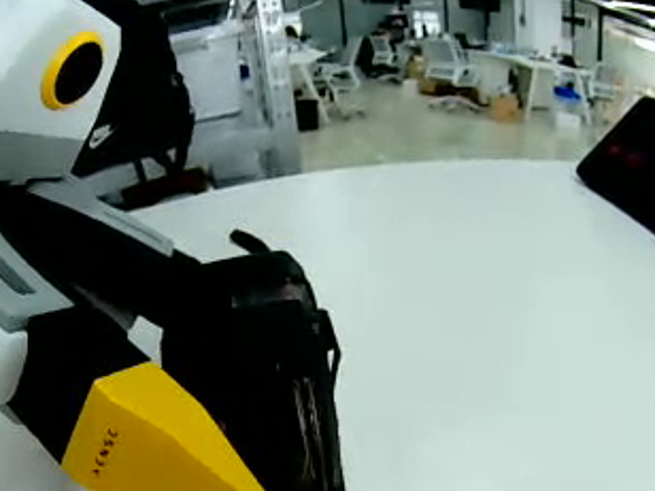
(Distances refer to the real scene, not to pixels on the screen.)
distance the spot at pixel (496, 96) to the spot at pixel (492, 122) ... 23.4 in
estimated 3D distance, the spot at pixel (558, 54) to the spot at pixel (415, 356) ... 215.2 in
distant one of the spot at pixel (492, 122), the spot at pixel (415, 356) ... the spot at pixel (492, 122)
depth of the spot at pixel (558, 54) ... 173.4 in
closer to camera (the spot at pixel (362, 307) vs the spot at pixel (541, 171)) ... the spot at pixel (362, 307)
the spot at pixel (575, 315) observed depth ... 9.5 in
